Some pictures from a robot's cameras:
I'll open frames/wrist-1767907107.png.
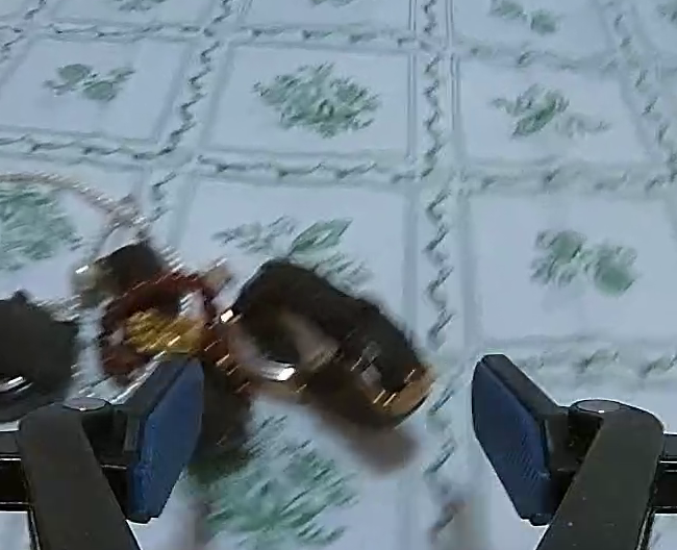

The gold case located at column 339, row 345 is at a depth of 193 millimeters.
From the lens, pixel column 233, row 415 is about 211 millimeters away.
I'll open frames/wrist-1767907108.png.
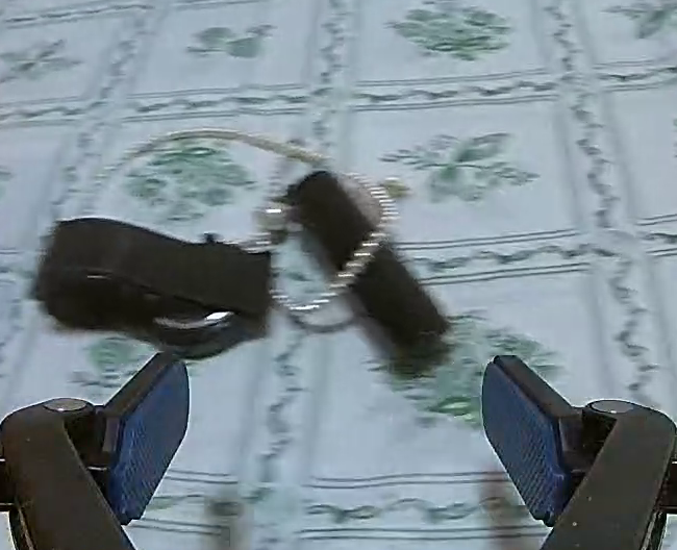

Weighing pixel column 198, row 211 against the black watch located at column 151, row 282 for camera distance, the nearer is the black watch located at column 151, row 282.
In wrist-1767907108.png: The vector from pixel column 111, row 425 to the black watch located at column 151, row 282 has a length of 141 millimeters.
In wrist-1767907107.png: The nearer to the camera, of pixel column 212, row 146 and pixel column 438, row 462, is pixel column 438, row 462.
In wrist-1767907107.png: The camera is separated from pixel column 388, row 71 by 329 millimeters.
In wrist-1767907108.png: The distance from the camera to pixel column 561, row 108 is 282 millimeters.
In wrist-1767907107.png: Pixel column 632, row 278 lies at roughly 251 millimeters from the camera.
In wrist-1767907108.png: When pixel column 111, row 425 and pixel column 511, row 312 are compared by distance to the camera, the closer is pixel column 111, row 425.
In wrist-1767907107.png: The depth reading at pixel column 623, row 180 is 285 millimeters.
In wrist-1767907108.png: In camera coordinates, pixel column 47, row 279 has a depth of 237 millimeters.
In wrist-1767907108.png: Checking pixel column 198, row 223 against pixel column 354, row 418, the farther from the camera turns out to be pixel column 198, row 223.
